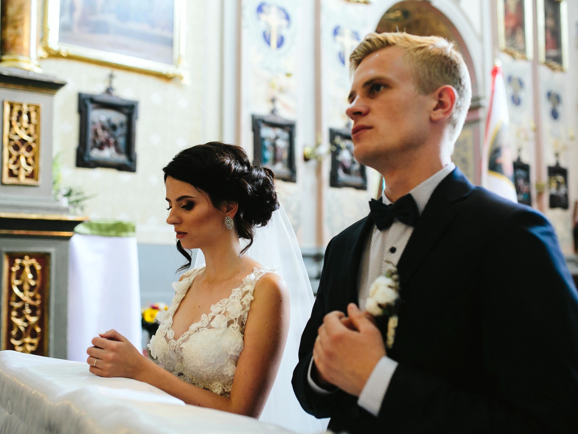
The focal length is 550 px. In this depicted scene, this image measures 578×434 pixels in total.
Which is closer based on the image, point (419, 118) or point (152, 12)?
point (419, 118)

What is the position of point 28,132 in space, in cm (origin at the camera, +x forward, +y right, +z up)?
(316, -149, 48)

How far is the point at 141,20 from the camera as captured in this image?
5.94 m

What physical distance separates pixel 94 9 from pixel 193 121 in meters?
1.50

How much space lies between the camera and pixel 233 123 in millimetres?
6524

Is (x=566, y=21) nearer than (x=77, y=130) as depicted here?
No

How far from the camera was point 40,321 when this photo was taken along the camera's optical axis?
3.01m

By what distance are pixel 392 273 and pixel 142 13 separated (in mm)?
5554

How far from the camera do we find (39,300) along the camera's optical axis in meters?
3.02

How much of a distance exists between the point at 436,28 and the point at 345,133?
297cm

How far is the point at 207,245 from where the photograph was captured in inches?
89.4

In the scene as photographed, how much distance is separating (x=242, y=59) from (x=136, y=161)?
5.95 ft

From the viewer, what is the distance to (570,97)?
10.5 meters

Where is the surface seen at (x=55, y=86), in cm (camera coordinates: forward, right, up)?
(321, -135, 75)

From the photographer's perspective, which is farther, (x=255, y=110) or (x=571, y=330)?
(x=255, y=110)

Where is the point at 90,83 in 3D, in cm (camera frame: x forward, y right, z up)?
(561, -201, 135)

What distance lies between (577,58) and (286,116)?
717 centimetres

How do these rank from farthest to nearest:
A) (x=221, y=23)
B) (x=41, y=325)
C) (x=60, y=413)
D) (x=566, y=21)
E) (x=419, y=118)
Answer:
(x=566, y=21), (x=221, y=23), (x=41, y=325), (x=419, y=118), (x=60, y=413)

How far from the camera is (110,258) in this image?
368cm

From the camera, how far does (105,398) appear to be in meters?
1.03

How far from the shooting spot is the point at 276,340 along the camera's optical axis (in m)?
2.03

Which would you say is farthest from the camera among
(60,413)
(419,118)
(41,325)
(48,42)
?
(48,42)

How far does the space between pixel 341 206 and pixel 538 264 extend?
609 cm
